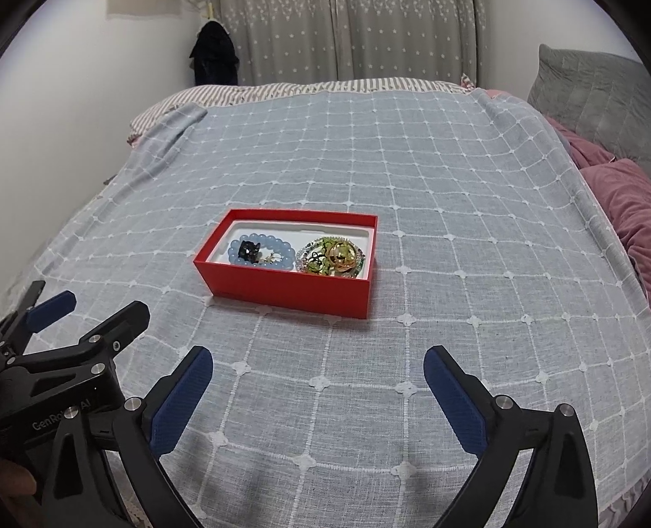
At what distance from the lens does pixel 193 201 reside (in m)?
0.47

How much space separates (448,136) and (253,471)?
30.60 inches

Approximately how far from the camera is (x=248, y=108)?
0.81 m

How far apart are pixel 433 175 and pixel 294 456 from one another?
20.90 inches

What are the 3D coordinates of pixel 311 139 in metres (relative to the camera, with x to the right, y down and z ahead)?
(-0.039, -0.352, 0.671)

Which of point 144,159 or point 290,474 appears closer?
point 290,474

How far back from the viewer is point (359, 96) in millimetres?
733

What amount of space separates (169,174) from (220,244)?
22.06 inches

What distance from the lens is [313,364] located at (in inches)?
8.40

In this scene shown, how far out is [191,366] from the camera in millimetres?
80

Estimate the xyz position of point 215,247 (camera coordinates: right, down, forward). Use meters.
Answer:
(-0.125, -0.020, 0.277)

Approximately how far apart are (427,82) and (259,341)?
1013 millimetres

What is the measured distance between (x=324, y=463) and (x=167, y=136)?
3.398 ft

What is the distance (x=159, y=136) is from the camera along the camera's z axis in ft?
2.41

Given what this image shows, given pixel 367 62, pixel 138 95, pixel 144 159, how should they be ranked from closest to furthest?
pixel 144 159
pixel 138 95
pixel 367 62

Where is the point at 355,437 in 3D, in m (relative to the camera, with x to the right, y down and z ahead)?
(0.023, 0.129, 0.160)

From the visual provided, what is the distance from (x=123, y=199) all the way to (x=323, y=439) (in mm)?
765

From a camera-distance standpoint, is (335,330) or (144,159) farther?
(144,159)

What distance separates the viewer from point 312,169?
51.5cm

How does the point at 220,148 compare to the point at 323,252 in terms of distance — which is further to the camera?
the point at 220,148

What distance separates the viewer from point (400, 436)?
0.16 metres

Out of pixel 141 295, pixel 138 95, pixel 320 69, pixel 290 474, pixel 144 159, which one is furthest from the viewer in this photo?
pixel 320 69

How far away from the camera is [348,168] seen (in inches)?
20.54
